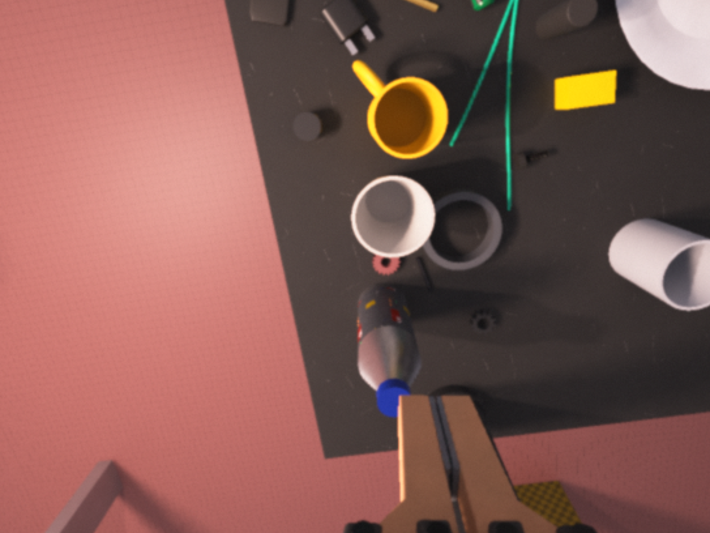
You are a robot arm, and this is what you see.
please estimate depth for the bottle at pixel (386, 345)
around 15.9 inches
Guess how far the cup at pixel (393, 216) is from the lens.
around 19.9 inches
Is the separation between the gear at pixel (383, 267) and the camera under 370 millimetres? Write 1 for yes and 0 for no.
0
